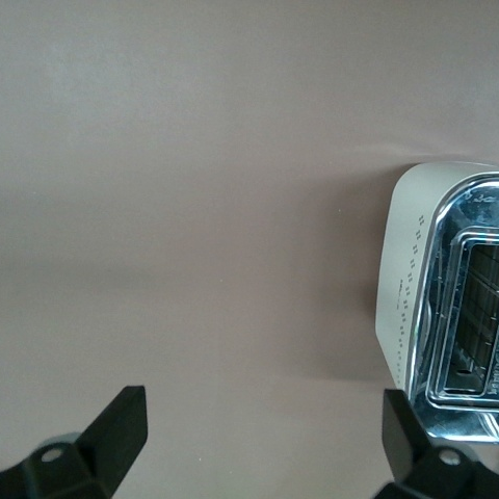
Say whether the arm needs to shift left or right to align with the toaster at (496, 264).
right

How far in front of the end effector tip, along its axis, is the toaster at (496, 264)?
about 18.5 cm

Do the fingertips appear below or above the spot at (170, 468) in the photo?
above

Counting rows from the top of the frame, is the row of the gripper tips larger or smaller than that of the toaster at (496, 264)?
larger

